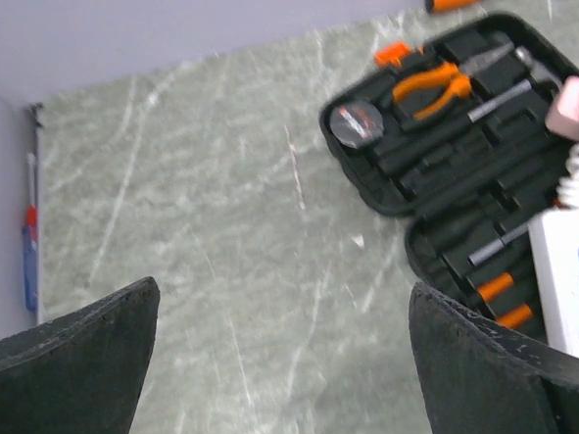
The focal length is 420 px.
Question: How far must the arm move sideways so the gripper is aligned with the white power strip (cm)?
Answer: right by 21.5

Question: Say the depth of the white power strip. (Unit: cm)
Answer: 33.0

